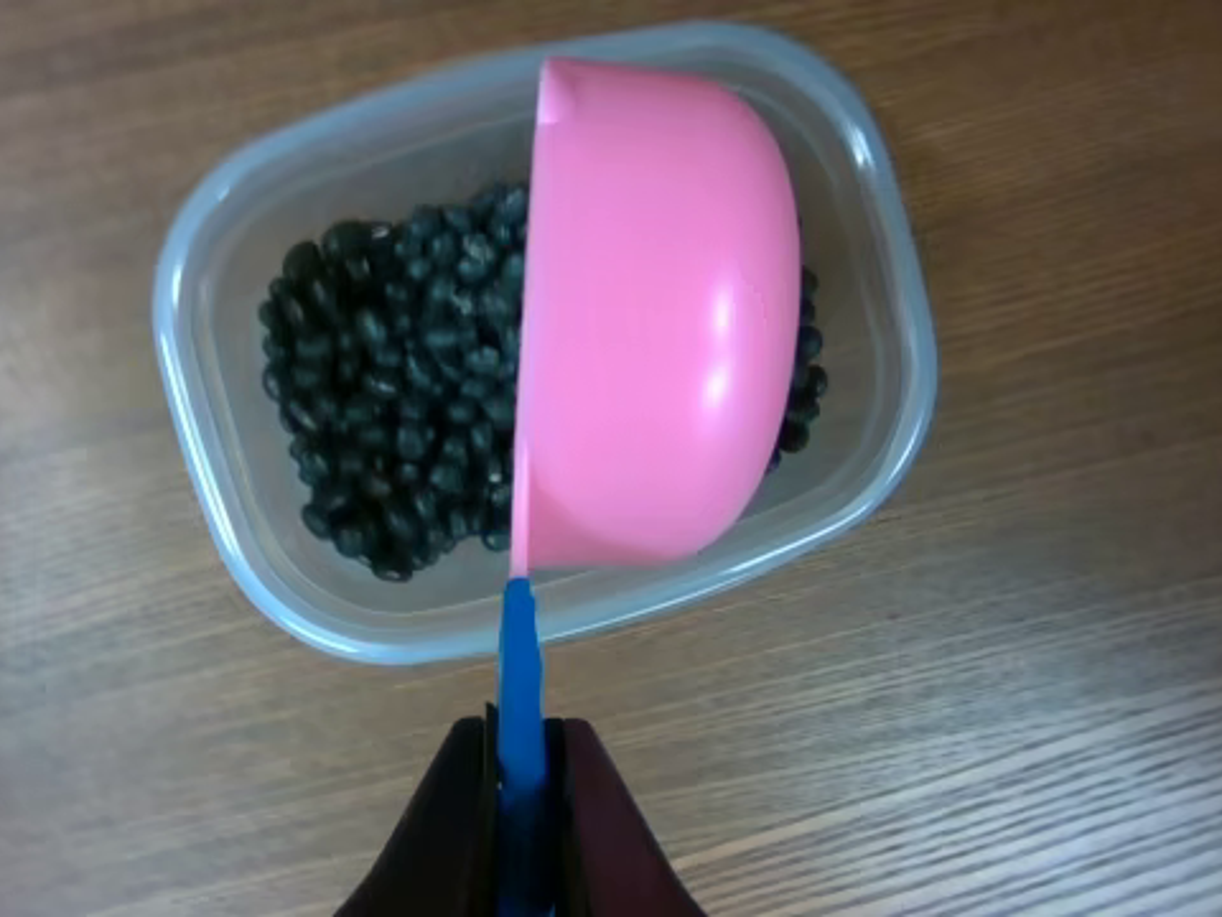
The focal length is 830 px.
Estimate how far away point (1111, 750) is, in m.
0.265
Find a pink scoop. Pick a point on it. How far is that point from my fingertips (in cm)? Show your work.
Where the fingertips would meet: pixel (524, 760), depth ≈ 9.5 cm
Pink scoop: pixel (663, 289), depth ≈ 9.4 cm
Forward = object depth - fingertip depth = 9.4 - 9.5 = -0.1 cm
Right of the fingertips ≈ 1.6 cm
Down from the fingertips ≈ -5.4 cm
Straight-line distance = √(forward² + right² + down²) = √((-0.1)² + 1.6² + (-5.4)²) = 5.6 cm
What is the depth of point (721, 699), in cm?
25.5
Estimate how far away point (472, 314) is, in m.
0.217
